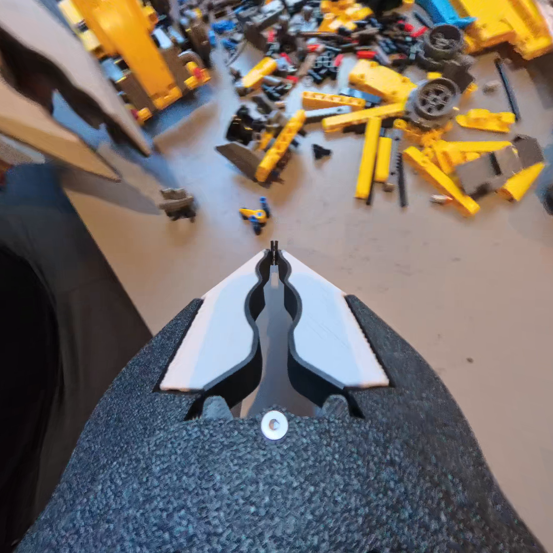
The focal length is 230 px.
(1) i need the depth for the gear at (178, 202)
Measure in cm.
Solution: Roughly 17.9 cm.
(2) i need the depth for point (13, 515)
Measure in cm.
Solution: Roughly 23.9 cm.
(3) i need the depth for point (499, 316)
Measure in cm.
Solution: Roughly 16.3 cm.
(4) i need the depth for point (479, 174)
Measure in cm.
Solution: Roughly 17.7 cm.
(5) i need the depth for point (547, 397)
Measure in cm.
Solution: Roughly 15.0 cm.
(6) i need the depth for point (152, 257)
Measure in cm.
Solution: Roughly 19.5 cm.
